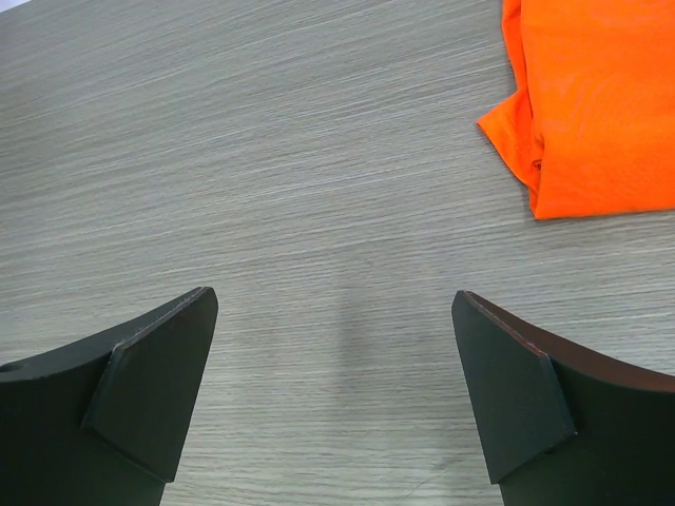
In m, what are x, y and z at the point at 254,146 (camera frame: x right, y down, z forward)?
(-0.071, -0.089, 0.345)

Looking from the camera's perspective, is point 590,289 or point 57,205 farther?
point 57,205

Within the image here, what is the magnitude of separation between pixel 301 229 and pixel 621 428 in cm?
25.6

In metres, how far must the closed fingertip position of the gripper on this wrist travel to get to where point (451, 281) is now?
0.130

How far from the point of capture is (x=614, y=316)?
0.730 ft

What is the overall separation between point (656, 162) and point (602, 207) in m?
0.032

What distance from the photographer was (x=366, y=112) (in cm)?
32.0

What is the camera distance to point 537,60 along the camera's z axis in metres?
0.248

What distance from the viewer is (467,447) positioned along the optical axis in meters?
0.225

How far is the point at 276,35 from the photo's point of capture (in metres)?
0.379

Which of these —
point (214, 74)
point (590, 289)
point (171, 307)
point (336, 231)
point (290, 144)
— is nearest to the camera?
point (171, 307)

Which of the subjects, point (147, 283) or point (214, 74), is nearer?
point (147, 283)

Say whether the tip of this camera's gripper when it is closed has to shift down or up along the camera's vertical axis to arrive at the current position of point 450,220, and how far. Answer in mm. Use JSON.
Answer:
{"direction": "up", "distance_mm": 39}

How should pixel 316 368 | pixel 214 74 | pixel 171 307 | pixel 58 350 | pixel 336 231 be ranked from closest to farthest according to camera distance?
pixel 58 350
pixel 171 307
pixel 316 368
pixel 336 231
pixel 214 74

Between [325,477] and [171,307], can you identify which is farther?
[325,477]

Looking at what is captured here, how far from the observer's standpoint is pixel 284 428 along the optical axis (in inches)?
10.24

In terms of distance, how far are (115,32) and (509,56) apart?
0.427 m

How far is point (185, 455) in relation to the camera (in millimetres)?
275

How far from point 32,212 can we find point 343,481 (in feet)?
1.293

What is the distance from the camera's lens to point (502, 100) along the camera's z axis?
0.940 ft

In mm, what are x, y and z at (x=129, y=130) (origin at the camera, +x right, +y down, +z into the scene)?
(-206, -120, 402)

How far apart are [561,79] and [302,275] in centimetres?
20.1

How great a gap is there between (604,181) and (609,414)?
19.5 cm

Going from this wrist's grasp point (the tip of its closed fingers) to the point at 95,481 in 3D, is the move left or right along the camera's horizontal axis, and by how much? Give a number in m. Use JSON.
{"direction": "left", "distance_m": 0.045}

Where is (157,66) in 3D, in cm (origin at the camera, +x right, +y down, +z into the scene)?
(-18.6, -19.0, 41.9)

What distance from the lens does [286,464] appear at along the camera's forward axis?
25.2 cm

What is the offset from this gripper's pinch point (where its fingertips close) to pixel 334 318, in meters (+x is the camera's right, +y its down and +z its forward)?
(0.000, 0.026, 0.124)
